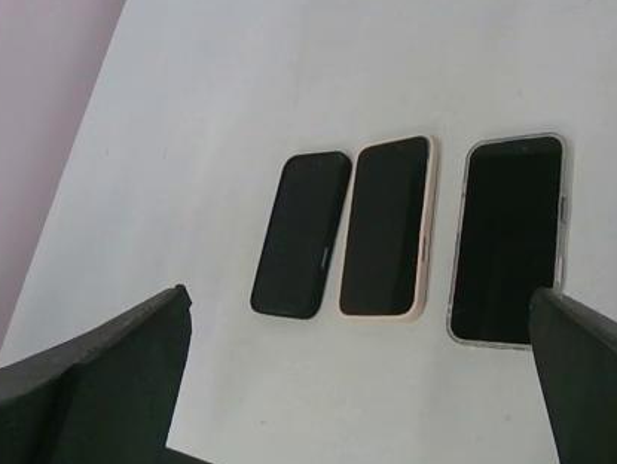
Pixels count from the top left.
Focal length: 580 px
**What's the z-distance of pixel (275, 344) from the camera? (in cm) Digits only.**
50.3

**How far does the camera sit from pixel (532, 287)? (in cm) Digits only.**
36.0

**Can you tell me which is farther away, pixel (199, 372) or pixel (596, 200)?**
pixel (199, 372)

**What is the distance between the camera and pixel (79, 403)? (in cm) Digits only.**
9.5

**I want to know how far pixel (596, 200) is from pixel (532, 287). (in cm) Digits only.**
7.1

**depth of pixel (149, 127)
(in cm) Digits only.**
76.3

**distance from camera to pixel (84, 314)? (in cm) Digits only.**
72.1

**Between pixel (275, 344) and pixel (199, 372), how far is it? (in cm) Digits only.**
9.5

